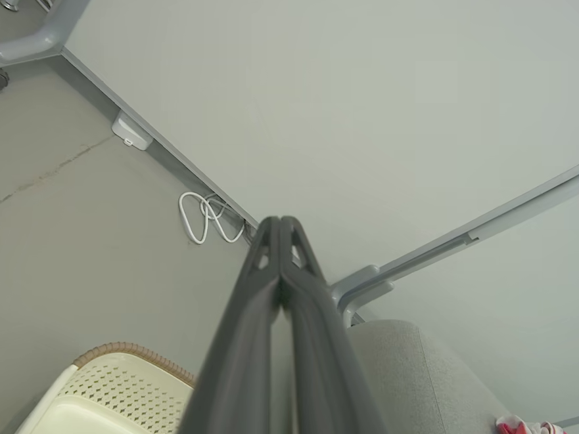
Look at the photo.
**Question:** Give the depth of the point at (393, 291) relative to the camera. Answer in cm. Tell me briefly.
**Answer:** The point at (393, 291) is at a depth of 99.1 centimeters.

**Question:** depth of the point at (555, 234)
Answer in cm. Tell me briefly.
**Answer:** The z-distance from the camera to the point at (555, 234) is 80.4 centimeters.

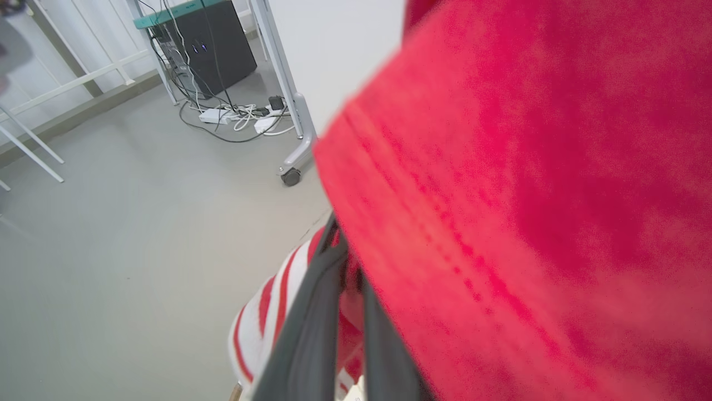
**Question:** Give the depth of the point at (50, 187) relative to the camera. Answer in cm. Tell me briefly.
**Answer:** The point at (50, 187) is at a depth of 130.3 centimeters.

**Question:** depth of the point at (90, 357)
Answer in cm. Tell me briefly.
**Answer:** The z-distance from the camera to the point at (90, 357) is 61.2 centimeters.

